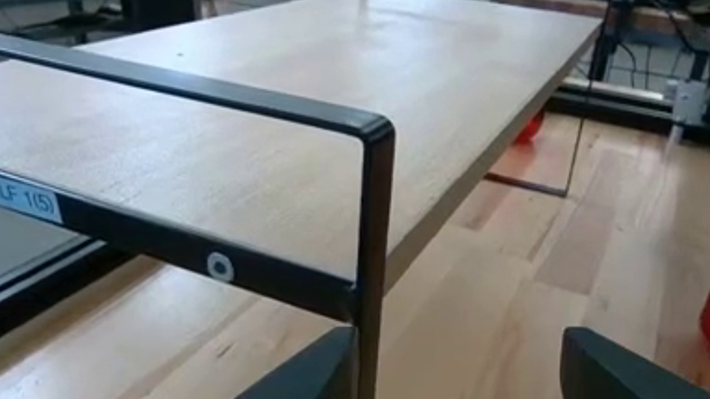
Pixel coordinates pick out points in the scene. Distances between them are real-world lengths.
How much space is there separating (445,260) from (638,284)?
12.9 centimetres

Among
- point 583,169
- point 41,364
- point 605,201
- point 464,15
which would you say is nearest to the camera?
point 41,364

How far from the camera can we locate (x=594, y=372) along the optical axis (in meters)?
0.086

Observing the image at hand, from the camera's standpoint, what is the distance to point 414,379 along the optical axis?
0.975ft

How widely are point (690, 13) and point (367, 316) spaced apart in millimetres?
334

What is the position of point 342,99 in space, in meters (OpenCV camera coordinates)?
(-0.004, -0.038, 0.238)

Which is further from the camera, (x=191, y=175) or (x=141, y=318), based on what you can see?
(x=141, y=318)

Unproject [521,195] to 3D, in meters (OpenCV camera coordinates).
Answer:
(0.141, -0.003, 0.496)

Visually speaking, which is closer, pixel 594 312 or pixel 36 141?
pixel 36 141

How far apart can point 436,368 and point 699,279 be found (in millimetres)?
213

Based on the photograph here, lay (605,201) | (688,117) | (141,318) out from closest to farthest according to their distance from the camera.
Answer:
(141,318) < (605,201) < (688,117)

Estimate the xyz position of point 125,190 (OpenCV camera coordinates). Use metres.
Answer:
(-0.055, -0.002, 0.151)

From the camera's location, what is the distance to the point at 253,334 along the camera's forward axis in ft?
1.070

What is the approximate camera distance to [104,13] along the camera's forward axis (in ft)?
12.869

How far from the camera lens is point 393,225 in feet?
0.499

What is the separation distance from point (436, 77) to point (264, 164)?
0.428ft

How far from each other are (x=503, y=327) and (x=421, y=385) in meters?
0.070

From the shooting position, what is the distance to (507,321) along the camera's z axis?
0.340 metres

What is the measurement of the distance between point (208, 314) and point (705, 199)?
1.398ft

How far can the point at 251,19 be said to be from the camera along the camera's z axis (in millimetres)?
364

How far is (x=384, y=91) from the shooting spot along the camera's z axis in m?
0.247

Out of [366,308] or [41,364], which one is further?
[41,364]

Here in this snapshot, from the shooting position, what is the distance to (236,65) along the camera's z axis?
10.49 inches
